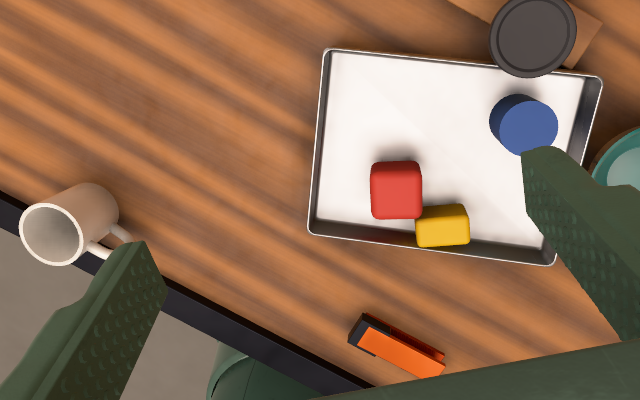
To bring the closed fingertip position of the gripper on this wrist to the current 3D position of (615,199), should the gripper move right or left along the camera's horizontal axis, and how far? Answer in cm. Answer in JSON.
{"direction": "right", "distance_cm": 5.8}

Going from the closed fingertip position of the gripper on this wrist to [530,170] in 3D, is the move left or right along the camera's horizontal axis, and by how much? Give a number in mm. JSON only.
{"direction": "right", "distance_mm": 51}

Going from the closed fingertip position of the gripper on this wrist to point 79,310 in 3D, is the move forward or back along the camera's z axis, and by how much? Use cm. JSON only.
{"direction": "back", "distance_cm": 2.8}

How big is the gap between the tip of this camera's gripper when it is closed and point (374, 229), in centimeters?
38.3

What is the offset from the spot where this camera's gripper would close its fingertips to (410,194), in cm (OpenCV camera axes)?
(7.9, -1.3, 31.5)

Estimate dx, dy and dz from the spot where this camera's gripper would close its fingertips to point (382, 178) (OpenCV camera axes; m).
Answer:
(0.053, -0.027, 0.314)

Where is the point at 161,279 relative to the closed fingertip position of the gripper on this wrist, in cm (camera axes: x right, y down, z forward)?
(-5.3, 1.7, 0.7)

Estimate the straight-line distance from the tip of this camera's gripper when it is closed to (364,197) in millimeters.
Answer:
375

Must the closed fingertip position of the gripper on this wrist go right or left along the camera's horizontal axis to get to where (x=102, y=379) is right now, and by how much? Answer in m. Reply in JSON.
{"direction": "left", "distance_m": 0.053}

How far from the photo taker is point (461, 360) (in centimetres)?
57.6

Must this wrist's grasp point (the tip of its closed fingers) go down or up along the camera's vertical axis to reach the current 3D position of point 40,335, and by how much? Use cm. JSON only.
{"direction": "down", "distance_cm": 2.4}

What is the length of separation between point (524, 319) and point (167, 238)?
1.306 ft

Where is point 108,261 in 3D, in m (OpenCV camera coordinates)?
(-0.060, 0.017, 0.146)

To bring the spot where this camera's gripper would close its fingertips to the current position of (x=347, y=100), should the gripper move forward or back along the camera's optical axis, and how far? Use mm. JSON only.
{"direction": "forward", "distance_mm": 343}

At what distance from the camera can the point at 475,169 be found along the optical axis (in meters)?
0.50

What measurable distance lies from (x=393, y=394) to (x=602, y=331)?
1.882 feet

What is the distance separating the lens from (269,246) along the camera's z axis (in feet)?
1.84

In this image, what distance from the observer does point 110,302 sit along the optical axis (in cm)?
13.0

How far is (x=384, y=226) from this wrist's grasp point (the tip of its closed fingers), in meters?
0.39

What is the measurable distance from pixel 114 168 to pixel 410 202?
31.7 centimetres
